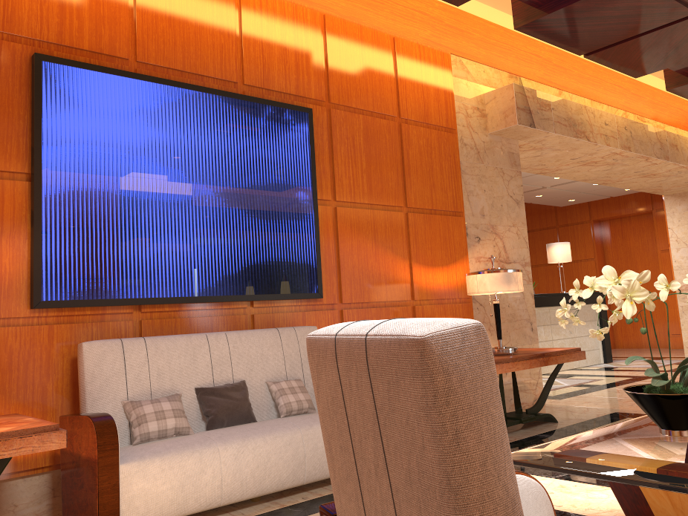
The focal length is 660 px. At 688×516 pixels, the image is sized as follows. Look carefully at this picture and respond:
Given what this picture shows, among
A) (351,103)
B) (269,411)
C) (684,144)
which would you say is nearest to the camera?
(269,411)

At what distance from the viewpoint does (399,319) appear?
1.10m

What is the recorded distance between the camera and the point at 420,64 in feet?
19.6

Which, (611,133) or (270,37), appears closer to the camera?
(270,37)

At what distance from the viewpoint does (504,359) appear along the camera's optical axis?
16.1ft

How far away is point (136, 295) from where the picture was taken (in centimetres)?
396

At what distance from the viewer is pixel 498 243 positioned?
256 inches

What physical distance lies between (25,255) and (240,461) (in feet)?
5.33

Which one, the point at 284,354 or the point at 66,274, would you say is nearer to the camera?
the point at 66,274

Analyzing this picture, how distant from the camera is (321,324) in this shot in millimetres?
4910

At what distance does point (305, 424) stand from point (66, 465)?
128 cm

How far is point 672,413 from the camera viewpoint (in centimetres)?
229

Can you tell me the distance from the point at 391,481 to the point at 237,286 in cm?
342

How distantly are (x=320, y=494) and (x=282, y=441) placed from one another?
383 mm

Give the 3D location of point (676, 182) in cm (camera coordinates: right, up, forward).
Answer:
(514, 117, 1008)

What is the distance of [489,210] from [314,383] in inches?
211

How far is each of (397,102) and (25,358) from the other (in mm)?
3619

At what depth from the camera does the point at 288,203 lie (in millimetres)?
4768

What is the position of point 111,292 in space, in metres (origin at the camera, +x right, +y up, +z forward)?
(-1.35, -0.20, 3.87)

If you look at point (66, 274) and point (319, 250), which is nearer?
point (66, 274)

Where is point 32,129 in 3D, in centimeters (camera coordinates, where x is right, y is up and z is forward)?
(-176, 73, 370)

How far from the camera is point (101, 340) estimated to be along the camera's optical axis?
364 centimetres

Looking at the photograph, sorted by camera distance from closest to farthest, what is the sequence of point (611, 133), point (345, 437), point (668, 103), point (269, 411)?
point (345, 437)
point (269, 411)
point (611, 133)
point (668, 103)
